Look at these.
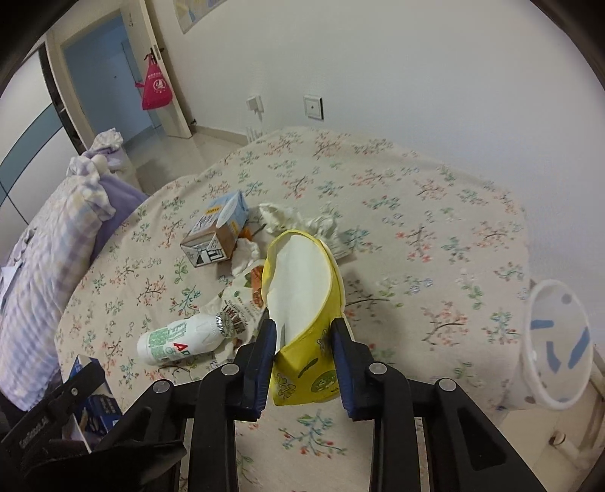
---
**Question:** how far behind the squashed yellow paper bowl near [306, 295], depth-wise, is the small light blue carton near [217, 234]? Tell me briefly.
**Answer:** Estimated 93 mm.

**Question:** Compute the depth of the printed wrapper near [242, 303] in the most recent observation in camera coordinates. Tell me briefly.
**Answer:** About 226 mm.

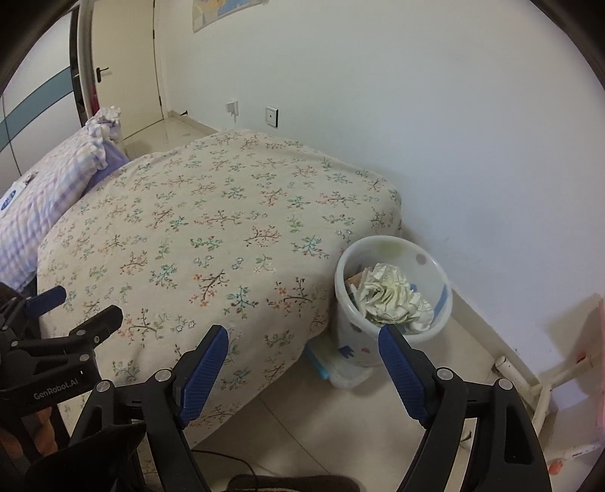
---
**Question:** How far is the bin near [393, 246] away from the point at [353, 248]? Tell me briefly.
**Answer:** Around 83 mm.

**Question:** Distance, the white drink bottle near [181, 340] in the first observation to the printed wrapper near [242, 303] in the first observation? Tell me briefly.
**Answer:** roughly 72 mm

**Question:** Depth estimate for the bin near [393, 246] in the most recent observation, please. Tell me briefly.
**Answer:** Approximately 379 mm.

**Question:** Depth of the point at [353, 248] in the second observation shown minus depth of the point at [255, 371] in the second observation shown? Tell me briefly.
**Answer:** The gap is 63 mm.

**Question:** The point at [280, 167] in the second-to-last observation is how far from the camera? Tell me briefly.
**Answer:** The point at [280, 167] in the second-to-last observation sits about 391 mm away.

